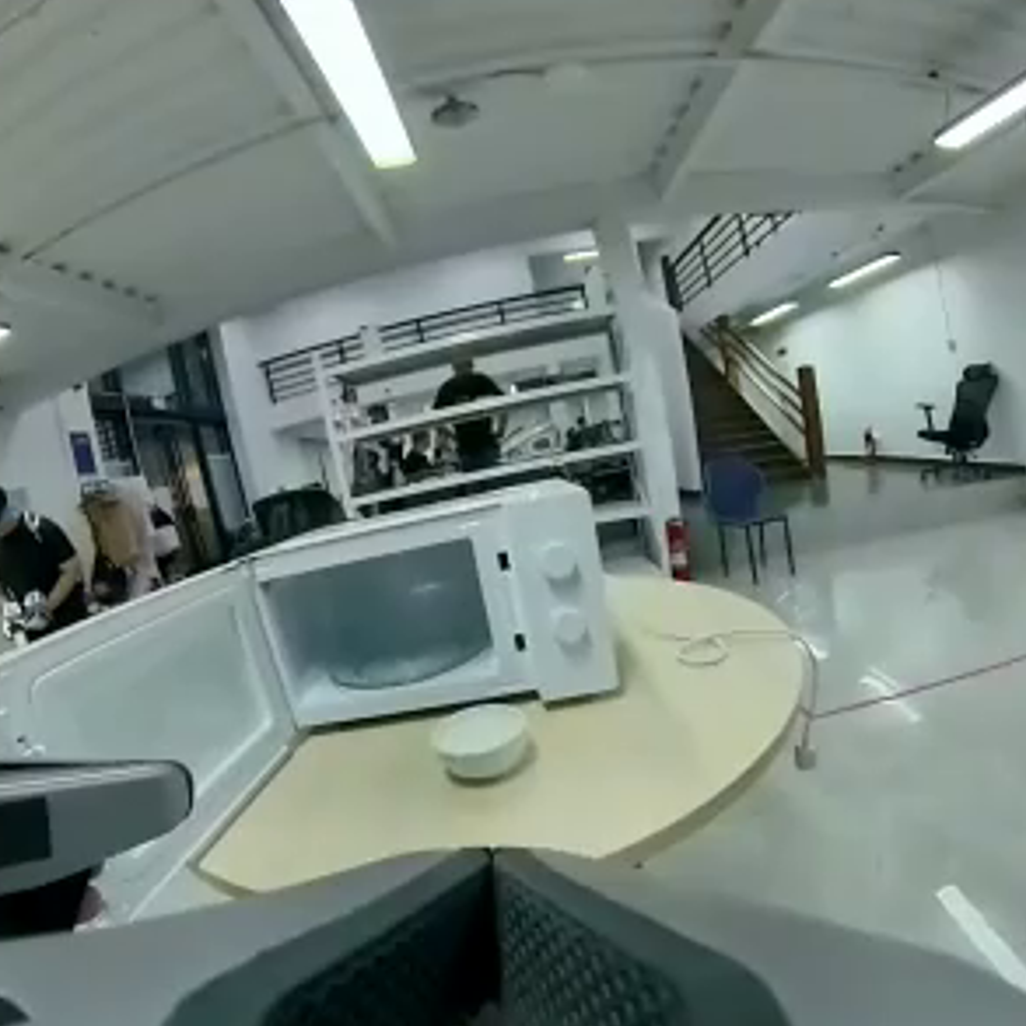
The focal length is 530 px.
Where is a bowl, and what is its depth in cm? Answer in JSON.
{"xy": [484, 744], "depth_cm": 51.4}
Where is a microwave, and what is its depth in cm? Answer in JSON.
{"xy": [439, 607], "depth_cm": 75.6}
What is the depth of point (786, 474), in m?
4.723
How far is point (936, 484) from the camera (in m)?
4.111
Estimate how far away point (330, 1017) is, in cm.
6.1
